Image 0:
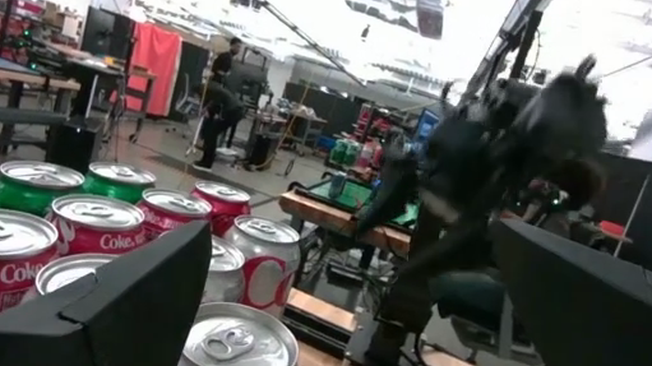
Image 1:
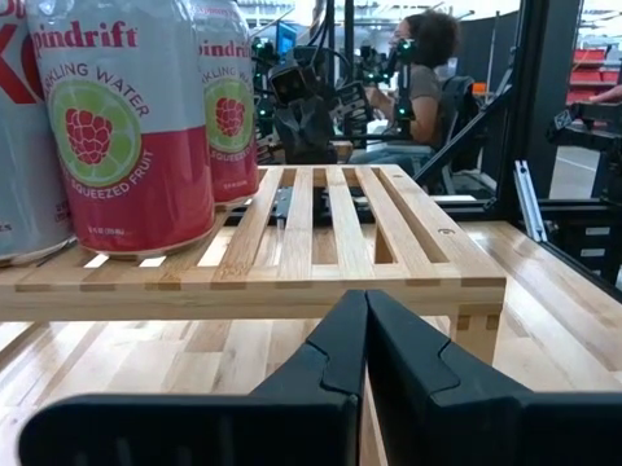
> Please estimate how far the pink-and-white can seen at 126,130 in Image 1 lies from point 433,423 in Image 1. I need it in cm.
16.2 cm
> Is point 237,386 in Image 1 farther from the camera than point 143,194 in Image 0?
Yes
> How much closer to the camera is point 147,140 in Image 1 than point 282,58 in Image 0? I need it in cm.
527.6 cm
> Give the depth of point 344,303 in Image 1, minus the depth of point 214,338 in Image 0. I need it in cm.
-7.9 cm
